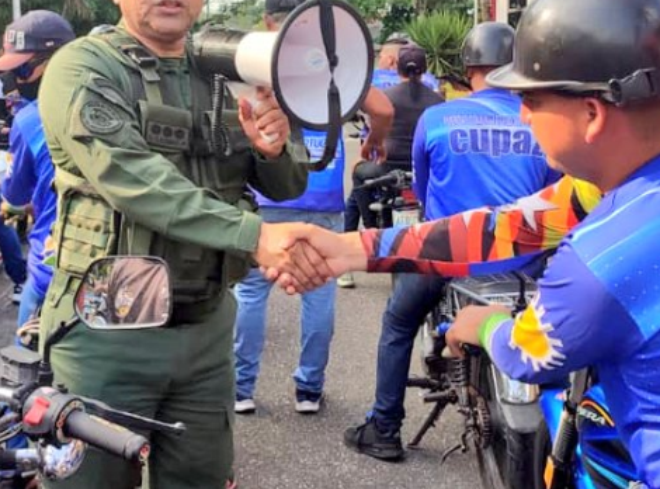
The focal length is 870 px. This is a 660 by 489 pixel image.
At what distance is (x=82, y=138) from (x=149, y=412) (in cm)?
72

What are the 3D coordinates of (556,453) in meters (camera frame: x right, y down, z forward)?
(0.58, 0.53, 2.36)

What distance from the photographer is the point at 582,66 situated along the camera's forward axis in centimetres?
162

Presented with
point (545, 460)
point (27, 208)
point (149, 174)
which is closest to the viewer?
point (149, 174)

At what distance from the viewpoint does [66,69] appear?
85.2 inches

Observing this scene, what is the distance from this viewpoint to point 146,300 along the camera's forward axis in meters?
2.13

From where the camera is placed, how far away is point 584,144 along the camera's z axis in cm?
170

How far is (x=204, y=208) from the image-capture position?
206 cm

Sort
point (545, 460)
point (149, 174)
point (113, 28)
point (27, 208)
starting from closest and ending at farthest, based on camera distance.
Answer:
point (149, 174) < point (113, 28) < point (545, 460) < point (27, 208)

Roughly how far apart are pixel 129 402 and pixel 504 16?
18689mm

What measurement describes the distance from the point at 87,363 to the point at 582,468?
49.0 inches

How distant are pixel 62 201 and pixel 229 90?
0.53 meters

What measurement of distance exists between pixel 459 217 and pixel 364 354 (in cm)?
285

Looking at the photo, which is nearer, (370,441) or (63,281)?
(63,281)

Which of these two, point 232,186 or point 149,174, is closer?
point 149,174

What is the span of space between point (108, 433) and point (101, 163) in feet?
2.36

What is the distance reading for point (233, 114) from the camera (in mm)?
2354

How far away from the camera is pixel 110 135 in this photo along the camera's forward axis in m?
2.07

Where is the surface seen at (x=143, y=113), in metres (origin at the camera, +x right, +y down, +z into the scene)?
(-0.48, -0.34, 2.21)

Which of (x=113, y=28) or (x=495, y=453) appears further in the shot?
(x=495, y=453)

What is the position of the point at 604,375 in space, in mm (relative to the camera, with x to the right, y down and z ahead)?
(496, 234, 1647)

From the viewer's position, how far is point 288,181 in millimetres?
2547

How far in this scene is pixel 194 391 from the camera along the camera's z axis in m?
2.34
